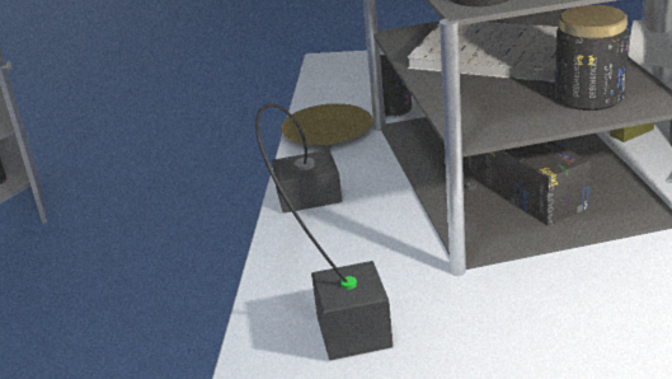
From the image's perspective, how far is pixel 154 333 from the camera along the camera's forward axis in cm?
236.8

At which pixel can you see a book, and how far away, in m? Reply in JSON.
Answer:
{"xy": [496, 51], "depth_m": 1.298}

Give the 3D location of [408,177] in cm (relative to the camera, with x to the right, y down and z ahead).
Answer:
(10.9, -1.8, 138.1)

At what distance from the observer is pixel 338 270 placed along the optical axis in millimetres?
1038

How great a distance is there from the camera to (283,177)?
1.32 metres

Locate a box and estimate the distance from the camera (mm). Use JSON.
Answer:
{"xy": [535, 178], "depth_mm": 1219}

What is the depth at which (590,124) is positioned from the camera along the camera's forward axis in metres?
1.12

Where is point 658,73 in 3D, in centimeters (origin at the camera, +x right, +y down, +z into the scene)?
(53.0, -19.1, 149.7)

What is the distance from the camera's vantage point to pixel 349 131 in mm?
1536

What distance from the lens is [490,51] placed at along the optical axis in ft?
4.26

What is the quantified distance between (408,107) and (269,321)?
1.890 ft

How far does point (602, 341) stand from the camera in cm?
103.3

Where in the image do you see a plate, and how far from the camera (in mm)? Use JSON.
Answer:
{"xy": [328, 124], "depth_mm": 1569}

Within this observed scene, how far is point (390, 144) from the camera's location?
58.20 inches

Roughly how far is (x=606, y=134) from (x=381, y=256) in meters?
0.47
